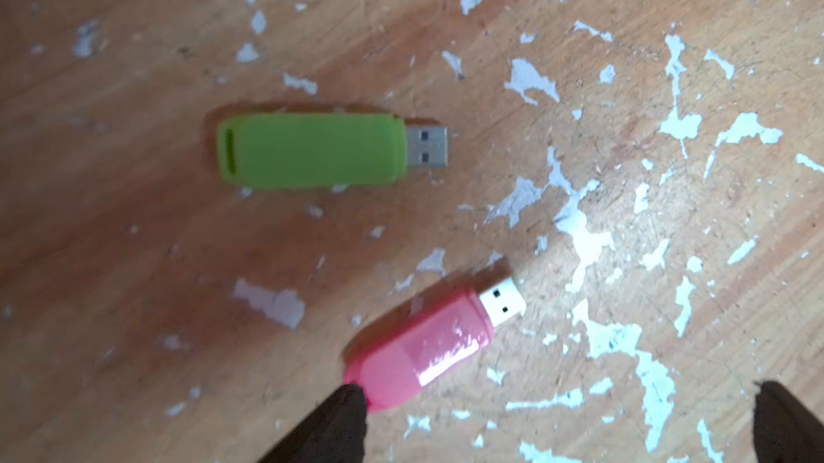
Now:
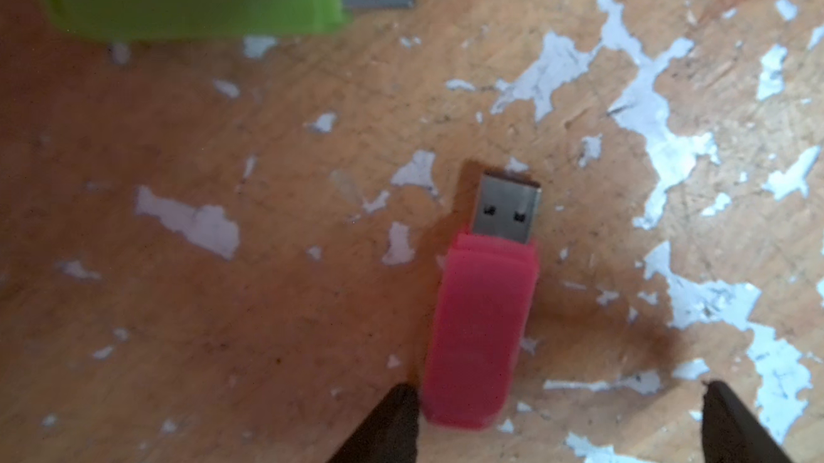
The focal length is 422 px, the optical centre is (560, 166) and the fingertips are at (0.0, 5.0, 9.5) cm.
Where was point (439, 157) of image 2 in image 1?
[448, 252]
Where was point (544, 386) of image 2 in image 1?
[506, 407]
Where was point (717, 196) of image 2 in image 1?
[614, 270]
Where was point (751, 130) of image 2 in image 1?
[632, 230]
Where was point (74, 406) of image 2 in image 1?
[138, 459]
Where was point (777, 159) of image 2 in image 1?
[647, 246]
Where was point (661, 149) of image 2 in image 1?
[582, 243]
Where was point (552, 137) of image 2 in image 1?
[518, 237]
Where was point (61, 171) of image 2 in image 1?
[181, 270]
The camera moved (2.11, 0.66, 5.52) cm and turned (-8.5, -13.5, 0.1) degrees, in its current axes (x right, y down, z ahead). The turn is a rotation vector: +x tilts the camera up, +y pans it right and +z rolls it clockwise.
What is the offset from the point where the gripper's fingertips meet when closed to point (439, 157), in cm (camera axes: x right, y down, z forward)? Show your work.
Match in image 1: (448, 252)
Lens distortion: small
With the camera's turn undone = (448, 252) rotated by (8.5, 13.5, -0.1) degrees = (551, 186)
Shift in x = 551 - 439 = 112 px
Pixels from centre = 551 - 560 = -9 px
Depth = (focal length · move right - pixels from centre · move ahead) / shift = (422 · 2.11 - (-9) · 5.52) / 112 = (890.42 - (-49.68)) / 112 = 940.1 / 112 = 8.4 cm
Right of the camera = (x - centre x) · depth / focal length = (439 - 560) · 8.4 / 422 = -2.4 cm
Down from the camera = (y - centre y) · depth / focal length = (157 - 166) · 8.4 / 422 = -0.2 cm
From the fingertips = (right, down, depth) - fingertips = (-2.4, -0.2, 8.4) - (0.0, 5.0, 9.5) = (-2.4, -5.2, -1.1) cm
Would closing now pinch that exact spot? no
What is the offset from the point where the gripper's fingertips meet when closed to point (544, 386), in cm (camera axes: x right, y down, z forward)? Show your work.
Match in image 1: (506, 407)
Lens distortion: small
With the camera's turn undone = (506, 407) rotated by (8.5, 13.5, -0.1) degrees = (607, 329)
Shift in x = 607 - 544 = 63 px
Pixels from centre = 607 - 560 = 47 px
Depth = (focal length · move right - pixels from centre · move ahead) / shift = (422 · 2.11 - 47 · 5.52) / 63 = (890.42 - 259.44) / 63 = 630.98 / 63 = 10.0 cm
Right of the camera ≈ -0.4 cm
Down from the camera ≈ 4.9 cm
From the fingertips = (right, down, depth) - fingertips = (-0.4, 4.9, 10.0) - (0.0, 5.0, 9.5) = (-0.4, -0.1, 0.5) cm
Would closing now pinch that exact spot? yes
